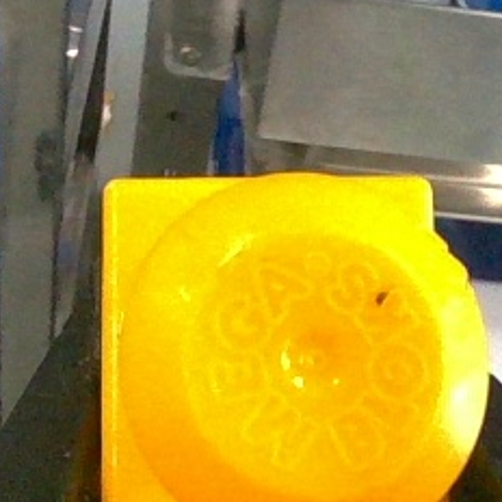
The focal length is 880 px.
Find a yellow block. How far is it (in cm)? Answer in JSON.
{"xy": [299, 351], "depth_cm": 6.8}
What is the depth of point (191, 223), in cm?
7.3
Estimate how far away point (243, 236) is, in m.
0.070
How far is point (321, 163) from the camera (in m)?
0.413
